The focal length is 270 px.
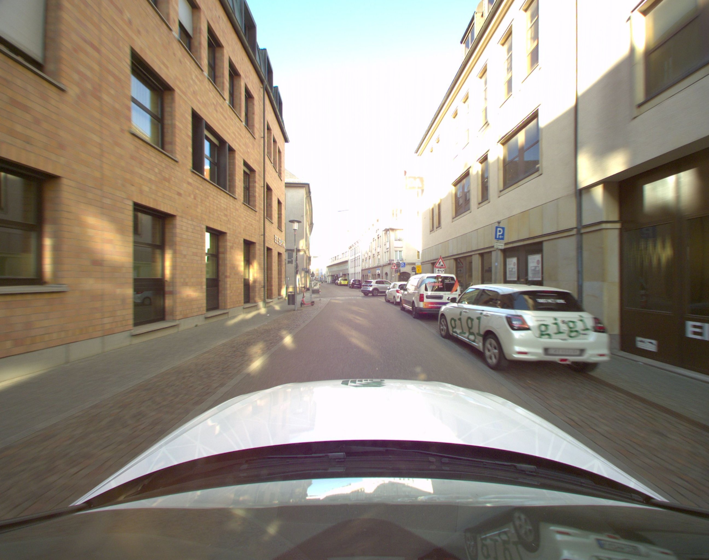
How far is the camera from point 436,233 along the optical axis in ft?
61.1

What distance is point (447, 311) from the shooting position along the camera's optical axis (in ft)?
22.3

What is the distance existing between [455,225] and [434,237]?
3639 millimetres

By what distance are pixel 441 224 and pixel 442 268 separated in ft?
9.64

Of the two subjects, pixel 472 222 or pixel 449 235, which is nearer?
pixel 472 222

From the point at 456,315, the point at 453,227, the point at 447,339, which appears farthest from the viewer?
the point at 453,227

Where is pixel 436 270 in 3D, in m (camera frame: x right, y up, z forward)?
(4.81, 0.52, 16.45)

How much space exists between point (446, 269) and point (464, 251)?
108 inches

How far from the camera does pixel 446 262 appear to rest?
1679 centimetres

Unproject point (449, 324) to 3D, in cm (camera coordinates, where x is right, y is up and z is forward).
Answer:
(228, -114, 671)

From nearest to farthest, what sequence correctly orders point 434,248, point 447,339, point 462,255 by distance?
1. point 447,339
2. point 462,255
3. point 434,248

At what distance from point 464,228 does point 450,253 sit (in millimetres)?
2289

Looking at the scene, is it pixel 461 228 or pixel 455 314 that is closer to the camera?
pixel 455 314

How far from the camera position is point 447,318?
6757 millimetres

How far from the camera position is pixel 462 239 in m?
14.4

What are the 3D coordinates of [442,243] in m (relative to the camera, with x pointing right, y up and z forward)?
(5.45, 2.30, 17.48)

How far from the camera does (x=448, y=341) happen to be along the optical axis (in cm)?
663

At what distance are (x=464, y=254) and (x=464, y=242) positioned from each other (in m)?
0.62

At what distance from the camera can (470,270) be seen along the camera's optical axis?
16.3 m

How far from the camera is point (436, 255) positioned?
61.2 ft

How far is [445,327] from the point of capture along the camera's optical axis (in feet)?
22.7

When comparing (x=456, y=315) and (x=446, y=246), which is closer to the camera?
(x=456, y=315)

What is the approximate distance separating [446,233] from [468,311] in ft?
39.7
